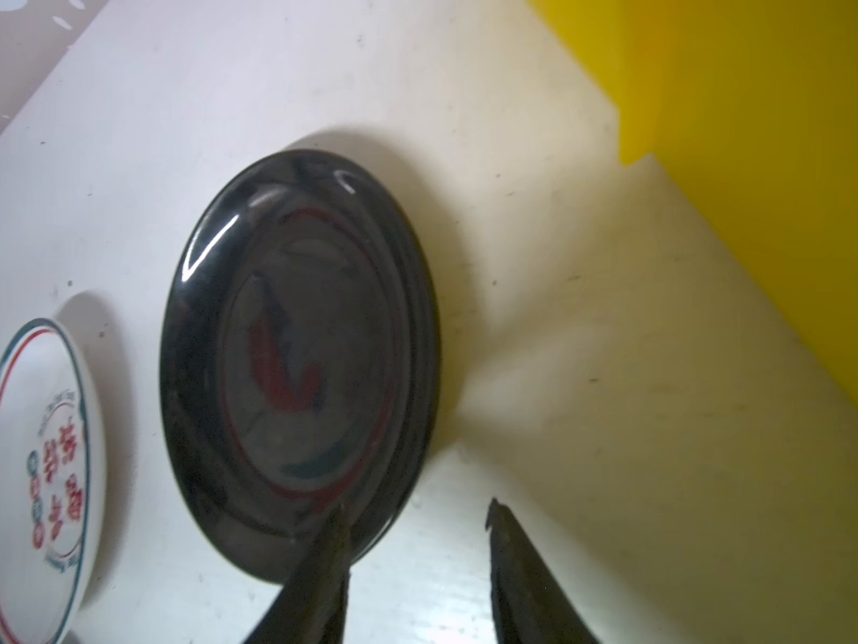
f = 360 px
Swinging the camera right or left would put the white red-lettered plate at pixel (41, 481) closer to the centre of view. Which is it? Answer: left
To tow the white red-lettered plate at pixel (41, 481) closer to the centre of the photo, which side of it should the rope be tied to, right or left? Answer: right
